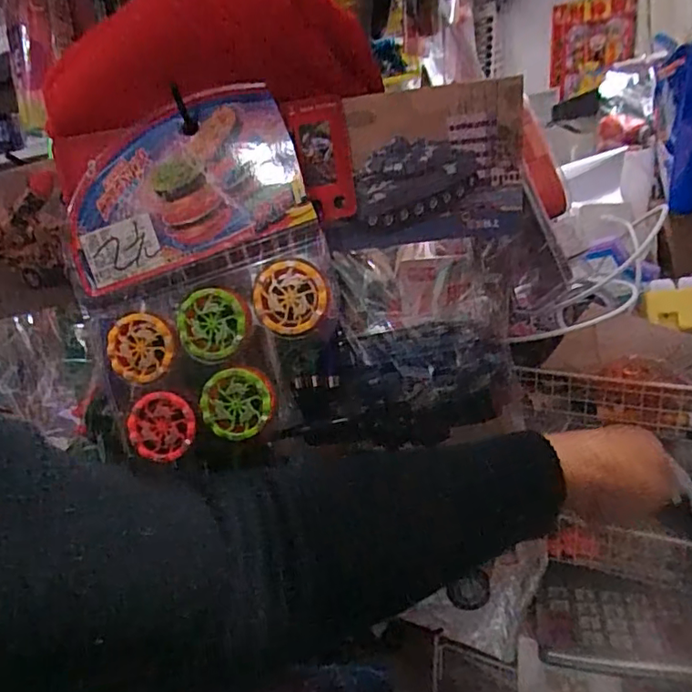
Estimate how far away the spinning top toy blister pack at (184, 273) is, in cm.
35.2
